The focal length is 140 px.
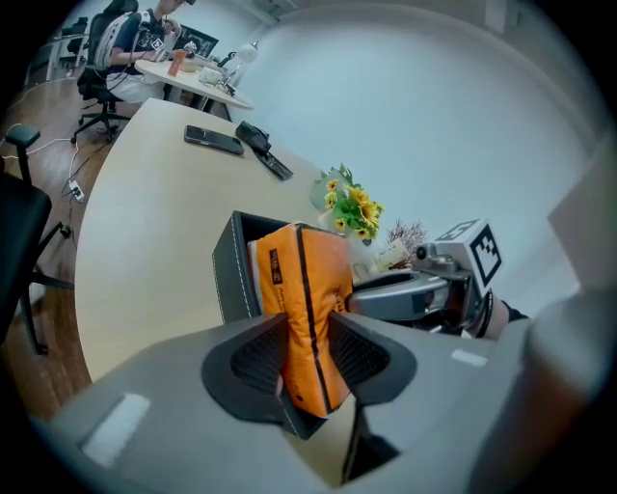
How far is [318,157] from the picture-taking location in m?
1.06

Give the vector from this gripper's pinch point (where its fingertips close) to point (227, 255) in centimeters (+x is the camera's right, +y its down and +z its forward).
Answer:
(-8.8, -4.2, 2.4)

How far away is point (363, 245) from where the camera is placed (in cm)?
64.4

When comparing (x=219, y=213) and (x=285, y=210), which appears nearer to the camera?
(x=219, y=213)

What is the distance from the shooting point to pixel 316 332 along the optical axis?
100mm

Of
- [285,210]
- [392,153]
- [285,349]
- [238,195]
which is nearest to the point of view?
[285,349]

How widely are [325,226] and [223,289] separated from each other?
1.106ft

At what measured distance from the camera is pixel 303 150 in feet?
3.76

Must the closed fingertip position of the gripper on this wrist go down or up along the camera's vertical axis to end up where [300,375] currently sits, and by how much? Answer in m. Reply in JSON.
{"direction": "down", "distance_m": 0.041}

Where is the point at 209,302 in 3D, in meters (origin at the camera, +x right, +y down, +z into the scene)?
(-0.119, 0.071, 0.150)

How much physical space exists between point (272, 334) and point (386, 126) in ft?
3.92

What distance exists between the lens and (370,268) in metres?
0.52

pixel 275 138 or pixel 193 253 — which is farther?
pixel 275 138

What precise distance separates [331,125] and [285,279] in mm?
1327

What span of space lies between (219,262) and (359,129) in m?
1.19

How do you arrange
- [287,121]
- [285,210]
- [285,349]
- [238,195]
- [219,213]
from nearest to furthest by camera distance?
[285,349], [219,213], [238,195], [285,210], [287,121]

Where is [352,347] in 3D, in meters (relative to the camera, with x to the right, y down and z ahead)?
(0.031, 0.071, 0.085)

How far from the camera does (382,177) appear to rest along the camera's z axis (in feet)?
2.65

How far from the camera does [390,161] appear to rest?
76.1 cm

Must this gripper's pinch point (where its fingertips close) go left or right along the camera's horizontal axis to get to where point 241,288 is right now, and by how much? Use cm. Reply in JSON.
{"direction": "left", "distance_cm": 6.0}

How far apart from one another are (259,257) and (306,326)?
0.06 metres

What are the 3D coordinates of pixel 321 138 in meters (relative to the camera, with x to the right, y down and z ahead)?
(0.115, -0.865, 1.033)

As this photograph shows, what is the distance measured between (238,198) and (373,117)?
1.12 meters

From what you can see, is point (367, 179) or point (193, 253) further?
point (367, 179)

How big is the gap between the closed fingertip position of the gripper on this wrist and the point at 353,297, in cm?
3.8

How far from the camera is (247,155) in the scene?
0.38 meters

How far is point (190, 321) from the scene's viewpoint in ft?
0.41
